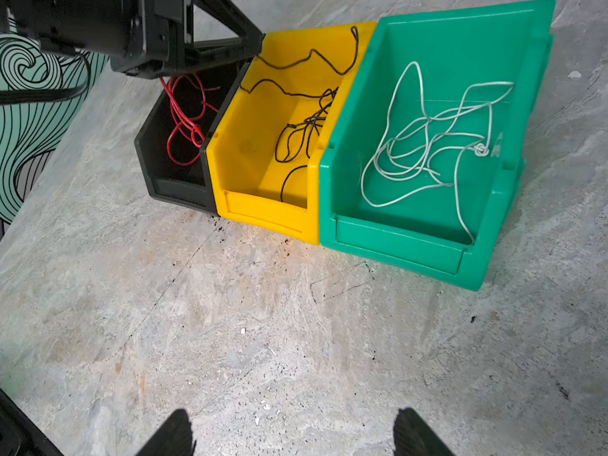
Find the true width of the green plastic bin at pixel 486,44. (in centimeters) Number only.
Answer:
12.1
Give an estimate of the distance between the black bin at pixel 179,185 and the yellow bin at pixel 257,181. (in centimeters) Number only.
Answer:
8.6
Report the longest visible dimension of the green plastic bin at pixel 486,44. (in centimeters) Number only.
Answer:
18.3
